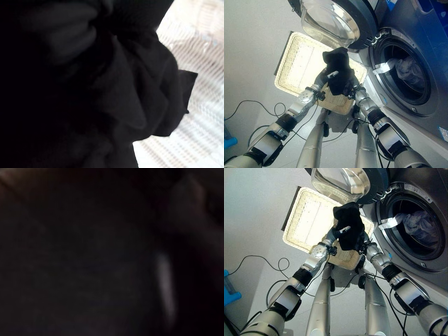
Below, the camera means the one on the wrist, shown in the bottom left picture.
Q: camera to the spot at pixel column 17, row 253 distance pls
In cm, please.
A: approx. 8 centimeters
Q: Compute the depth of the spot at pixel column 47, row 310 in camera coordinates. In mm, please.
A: approx. 72 millimeters
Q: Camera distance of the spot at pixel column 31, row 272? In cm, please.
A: approx. 8 centimeters
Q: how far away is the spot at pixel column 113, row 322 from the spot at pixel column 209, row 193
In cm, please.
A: approx. 6 centimeters
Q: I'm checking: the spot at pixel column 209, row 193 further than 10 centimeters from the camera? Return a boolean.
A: false
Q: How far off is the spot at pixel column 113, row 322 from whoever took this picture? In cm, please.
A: approx. 8 centimeters
